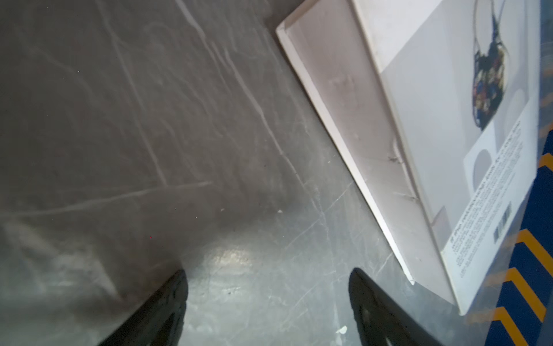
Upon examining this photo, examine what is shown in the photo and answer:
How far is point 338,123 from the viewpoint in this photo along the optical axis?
0.116m

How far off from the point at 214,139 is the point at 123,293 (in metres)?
0.078

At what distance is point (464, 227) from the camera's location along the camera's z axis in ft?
0.464

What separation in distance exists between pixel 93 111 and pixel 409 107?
5.28 inches

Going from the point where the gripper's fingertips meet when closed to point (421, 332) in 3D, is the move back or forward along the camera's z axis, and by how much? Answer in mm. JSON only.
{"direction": "back", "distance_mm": 35}

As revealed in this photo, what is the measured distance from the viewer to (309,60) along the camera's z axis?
0.100 metres

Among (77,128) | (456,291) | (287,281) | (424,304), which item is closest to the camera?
(77,128)

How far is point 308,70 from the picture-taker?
10.6 centimetres

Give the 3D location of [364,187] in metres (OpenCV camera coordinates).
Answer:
(0.069, 0.012, 0.139)

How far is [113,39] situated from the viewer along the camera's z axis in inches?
2.95

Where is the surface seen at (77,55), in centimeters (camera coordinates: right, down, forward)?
(-7.1, -3.9, 7.1)

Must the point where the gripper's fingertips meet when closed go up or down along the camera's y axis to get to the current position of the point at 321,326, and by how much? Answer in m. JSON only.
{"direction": "down", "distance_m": 0.065}

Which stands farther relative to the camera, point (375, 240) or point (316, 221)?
point (375, 240)

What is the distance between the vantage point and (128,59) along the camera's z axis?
7.8 centimetres

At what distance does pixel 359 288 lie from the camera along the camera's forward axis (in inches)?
3.42

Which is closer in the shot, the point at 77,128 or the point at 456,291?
the point at 77,128

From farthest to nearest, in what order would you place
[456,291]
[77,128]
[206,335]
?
[456,291], [206,335], [77,128]

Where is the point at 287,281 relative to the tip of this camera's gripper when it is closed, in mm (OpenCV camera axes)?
(13, 20, 37)

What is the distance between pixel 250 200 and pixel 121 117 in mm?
69

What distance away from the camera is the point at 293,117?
0.116 metres

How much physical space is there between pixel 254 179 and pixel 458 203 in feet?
0.459

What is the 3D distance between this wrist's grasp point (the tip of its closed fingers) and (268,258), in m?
0.027

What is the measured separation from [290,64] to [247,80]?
0.028 m

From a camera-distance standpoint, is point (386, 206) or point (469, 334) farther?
point (469, 334)

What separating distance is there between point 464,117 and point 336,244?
111 millimetres

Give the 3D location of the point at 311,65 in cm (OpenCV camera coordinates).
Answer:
(2.2, -5.1, 10.2)

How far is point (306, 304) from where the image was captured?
0.466 feet
